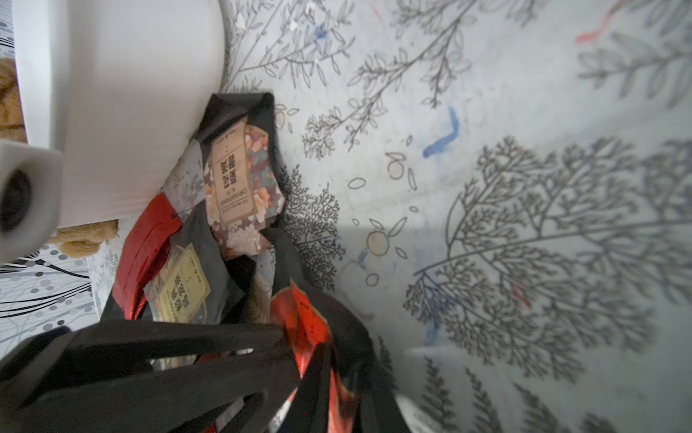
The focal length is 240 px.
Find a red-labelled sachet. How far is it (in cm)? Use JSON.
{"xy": [147, 245], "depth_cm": 19.1}
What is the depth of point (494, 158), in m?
0.066
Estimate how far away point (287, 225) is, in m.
0.121
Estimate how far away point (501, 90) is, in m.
0.064
